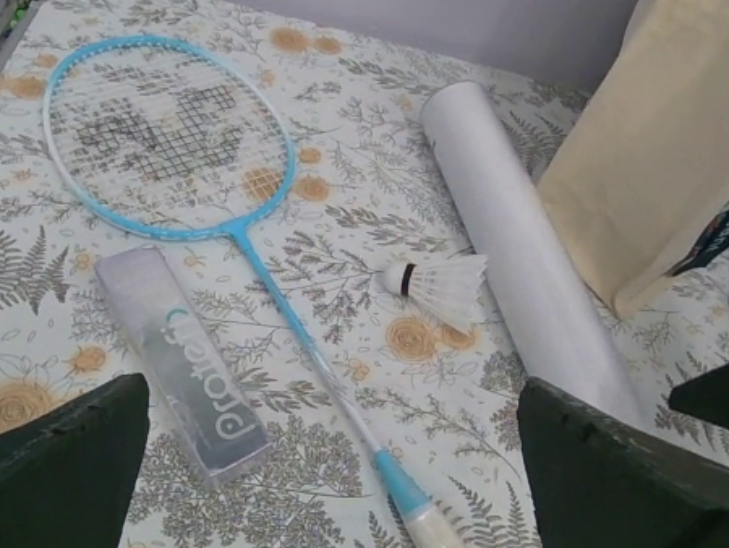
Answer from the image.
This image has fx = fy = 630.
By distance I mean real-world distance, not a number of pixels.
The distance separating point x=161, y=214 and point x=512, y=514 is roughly 0.346 meters.
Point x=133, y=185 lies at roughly 0.507 meters from the camera.
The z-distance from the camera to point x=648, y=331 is 0.553 meters.
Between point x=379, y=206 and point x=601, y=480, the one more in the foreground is point x=601, y=480.
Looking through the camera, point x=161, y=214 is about 0.499 meters away.
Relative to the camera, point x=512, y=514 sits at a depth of 0.428 meters.
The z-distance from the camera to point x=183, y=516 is 0.376 meters.
